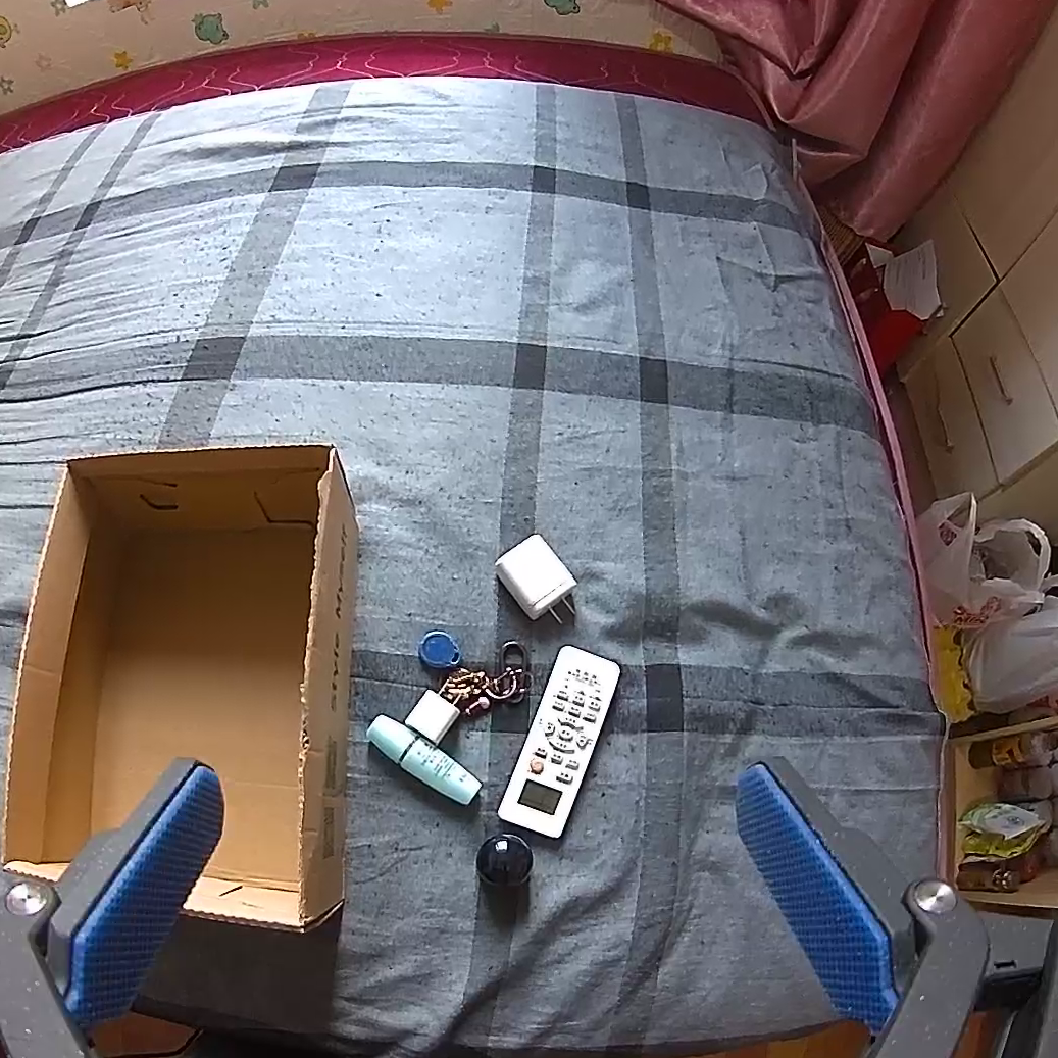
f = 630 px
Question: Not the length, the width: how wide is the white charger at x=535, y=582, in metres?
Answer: Best guess: 0.047 metres.

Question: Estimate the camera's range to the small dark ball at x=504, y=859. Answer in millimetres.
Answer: 381 millimetres.

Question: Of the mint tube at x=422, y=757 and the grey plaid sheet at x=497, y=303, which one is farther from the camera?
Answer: The grey plaid sheet, I'd say.

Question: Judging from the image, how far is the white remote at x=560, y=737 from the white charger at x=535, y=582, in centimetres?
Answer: Close to 11.5 centimetres.

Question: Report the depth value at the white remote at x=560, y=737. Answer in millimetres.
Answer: The camera is 432 millimetres from the white remote at x=560, y=737.

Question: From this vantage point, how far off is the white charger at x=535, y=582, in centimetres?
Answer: That's 46.4 centimetres.

